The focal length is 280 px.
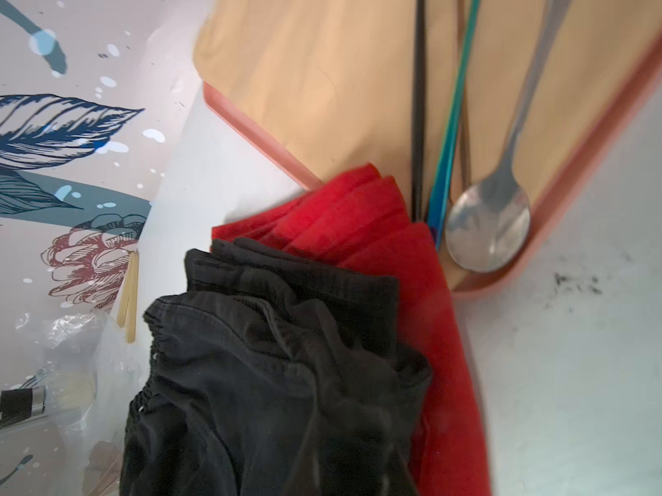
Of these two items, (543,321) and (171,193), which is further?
(171,193)

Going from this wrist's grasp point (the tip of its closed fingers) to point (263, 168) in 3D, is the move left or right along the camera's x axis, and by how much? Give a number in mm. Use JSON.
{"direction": "left", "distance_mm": 70}

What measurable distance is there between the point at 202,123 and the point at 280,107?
0.17 metres

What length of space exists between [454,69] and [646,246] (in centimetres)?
11.8

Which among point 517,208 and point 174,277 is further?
point 174,277

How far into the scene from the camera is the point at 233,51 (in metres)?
0.31

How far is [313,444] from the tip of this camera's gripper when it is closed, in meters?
0.03

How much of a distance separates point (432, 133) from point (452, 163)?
0.073 ft

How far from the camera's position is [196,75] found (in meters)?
0.41

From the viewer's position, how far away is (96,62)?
0.36 metres

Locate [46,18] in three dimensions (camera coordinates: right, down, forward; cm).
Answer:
(-31.1, -23.4, 31.7)

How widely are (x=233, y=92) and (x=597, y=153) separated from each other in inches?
12.35

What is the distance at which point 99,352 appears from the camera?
62.8cm

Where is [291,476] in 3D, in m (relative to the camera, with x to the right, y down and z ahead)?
(-0.009, 0.048, 0.063)

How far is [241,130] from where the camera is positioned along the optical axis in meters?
0.29

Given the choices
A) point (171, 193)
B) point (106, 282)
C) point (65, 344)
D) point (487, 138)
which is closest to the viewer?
point (487, 138)

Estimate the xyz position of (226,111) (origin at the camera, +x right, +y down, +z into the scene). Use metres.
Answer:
(-0.117, -0.143, 0.317)

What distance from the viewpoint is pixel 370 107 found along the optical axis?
0.19m

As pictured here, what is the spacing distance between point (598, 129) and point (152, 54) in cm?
47.3

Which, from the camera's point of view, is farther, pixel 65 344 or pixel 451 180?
pixel 65 344

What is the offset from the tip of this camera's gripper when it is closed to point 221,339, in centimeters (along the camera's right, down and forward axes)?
(-7.0, 0.1, 7.3)

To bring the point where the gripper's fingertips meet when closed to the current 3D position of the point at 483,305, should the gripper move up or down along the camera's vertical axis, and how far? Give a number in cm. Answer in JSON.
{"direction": "up", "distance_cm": 2.2}

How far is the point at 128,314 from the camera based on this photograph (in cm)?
50.9

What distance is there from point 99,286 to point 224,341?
57.5 cm

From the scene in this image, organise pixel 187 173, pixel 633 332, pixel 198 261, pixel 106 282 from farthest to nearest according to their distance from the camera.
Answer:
pixel 106 282, pixel 187 173, pixel 198 261, pixel 633 332

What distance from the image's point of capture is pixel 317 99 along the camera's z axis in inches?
8.77

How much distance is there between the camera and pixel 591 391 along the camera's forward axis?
0.11 meters
